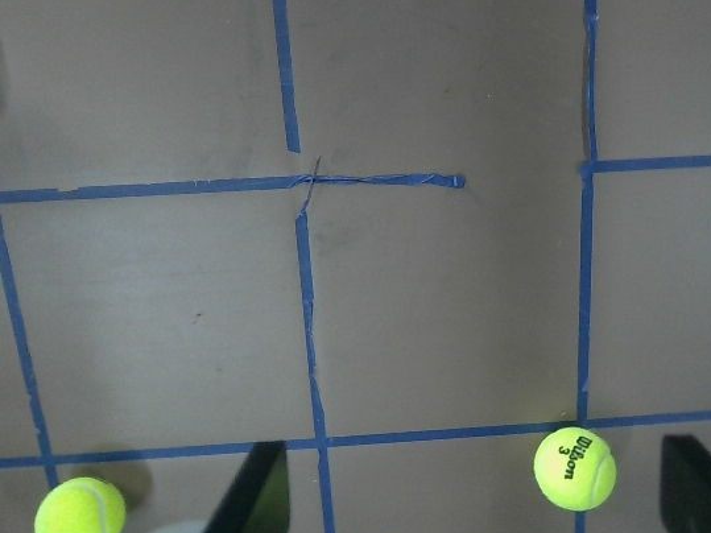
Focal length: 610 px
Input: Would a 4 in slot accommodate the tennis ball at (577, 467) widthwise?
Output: Yes
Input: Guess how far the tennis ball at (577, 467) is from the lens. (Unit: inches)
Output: 20.0 in from the camera.
